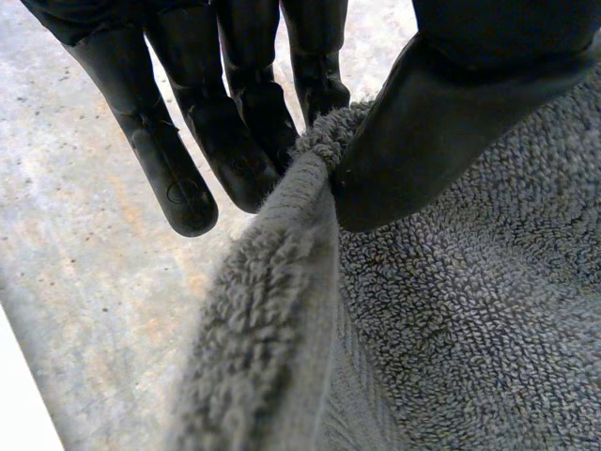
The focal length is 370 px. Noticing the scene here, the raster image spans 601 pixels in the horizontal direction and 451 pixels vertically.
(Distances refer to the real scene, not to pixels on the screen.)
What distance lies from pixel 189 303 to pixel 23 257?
26.9 cm

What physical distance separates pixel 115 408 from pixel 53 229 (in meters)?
0.30

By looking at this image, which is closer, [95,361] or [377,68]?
[95,361]

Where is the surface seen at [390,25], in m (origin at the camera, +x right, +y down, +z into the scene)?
(0.185, -0.422, 0.761)

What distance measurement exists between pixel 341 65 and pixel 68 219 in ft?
1.86

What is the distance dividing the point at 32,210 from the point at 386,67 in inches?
27.07

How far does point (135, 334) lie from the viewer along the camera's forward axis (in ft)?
1.86

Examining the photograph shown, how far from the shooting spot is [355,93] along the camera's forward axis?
0.72 meters

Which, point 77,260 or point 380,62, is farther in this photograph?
point 380,62

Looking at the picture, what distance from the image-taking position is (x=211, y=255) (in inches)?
24.01

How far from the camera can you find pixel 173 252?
0.60 m

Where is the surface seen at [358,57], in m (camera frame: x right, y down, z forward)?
(0.113, -0.341, 0.733)

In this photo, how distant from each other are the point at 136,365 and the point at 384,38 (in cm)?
75.8

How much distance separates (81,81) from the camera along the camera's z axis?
64.0cm

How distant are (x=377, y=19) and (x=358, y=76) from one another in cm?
15.3

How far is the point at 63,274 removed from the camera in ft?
1.89

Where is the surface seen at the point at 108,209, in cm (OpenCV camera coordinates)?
(-31.8, -3.2, 60.4)

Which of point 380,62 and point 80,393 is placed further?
point 380,62

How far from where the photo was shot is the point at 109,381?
0.55 meters

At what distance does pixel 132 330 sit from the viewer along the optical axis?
22.32 inches

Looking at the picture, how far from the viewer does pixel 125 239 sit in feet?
1.96
